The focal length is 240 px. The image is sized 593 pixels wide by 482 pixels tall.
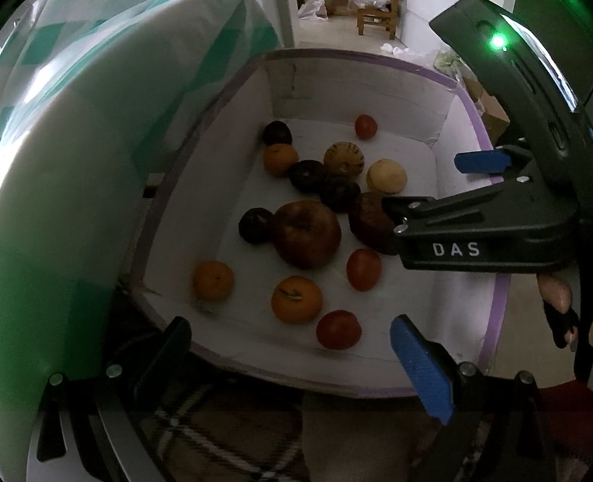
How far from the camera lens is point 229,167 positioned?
0.832 ft

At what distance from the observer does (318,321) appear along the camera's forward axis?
0.224 m

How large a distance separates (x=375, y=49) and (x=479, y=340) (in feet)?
5.950

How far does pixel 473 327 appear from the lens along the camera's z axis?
0.135 m

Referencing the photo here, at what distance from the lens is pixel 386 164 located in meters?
0.245

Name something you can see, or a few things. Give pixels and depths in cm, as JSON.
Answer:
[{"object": "white box", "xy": [372, 65], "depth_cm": 23.1}]

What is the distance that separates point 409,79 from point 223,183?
10.10 inches

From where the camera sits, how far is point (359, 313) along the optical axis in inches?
8.82

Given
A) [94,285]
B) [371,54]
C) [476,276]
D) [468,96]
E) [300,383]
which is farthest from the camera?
[371,54]

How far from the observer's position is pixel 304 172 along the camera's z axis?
26.0 cm

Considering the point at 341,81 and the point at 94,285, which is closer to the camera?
the point at 94,285

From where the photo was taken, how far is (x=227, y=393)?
0.137 m

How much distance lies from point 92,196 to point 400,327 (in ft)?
0.463

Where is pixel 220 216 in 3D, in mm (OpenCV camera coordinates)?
(-82, -27, 257)

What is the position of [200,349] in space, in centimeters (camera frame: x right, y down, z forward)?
(-5.6, 6.3, 12.4)

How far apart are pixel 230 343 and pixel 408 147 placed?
32.0 centimetres

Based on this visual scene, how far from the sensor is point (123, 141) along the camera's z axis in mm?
78

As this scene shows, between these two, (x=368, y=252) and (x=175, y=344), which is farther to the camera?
(x=368, y=252)
